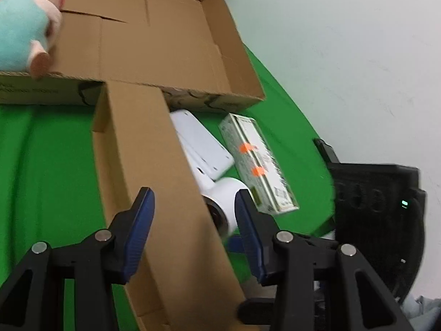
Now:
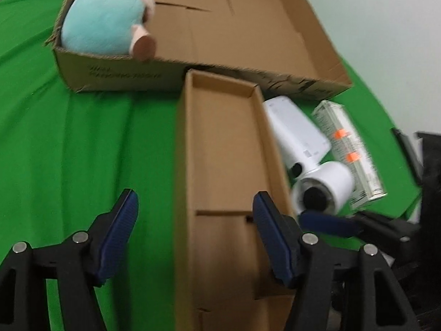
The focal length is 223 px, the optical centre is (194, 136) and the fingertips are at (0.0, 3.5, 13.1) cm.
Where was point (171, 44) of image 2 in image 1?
[76, 57]
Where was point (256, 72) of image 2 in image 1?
[155, 87]
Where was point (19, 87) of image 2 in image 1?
out of view
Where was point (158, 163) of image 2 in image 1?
[51, 179]
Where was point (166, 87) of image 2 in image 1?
[66, 101]
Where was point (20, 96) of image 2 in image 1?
out of view
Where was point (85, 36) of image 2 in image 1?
out of view
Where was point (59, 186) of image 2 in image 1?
out of view
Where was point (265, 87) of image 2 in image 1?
[168, 101]
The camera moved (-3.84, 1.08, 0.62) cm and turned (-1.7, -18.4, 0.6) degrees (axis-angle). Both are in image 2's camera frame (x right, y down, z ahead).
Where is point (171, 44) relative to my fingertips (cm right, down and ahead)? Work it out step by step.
Same point in image 1: (76, 57)
Lens distortion: too large to triangulate
Estimated depth ~ 28.3 cm
Right of the camera ~ -3.1 cm
Down from the camera ~ -12.3 cm
Offset = (right, down, depth) - fingertips = (-3.1, -12.3, 28.3) - (0.0, 3.5, 13.1) = (-3.1, -15.8, 15.2) cm
Between the fingers? no
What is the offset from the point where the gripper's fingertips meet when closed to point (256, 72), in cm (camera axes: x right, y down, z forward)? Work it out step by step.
Same point in image 1: (155, 87)
Lens distortion: too large to triangulate
Estimated depth ~ 24.2 cm
Right of the camera ~ 7.2 cm
Down from the camera ~ -7.3 cm
Offset = (right, down, depth) - fingertips = (7.2, -7.3, 24.2) - (0.0, 3.5, 13.1) = (7.2, -10.8, 11.1) cm
Between the fingers? no
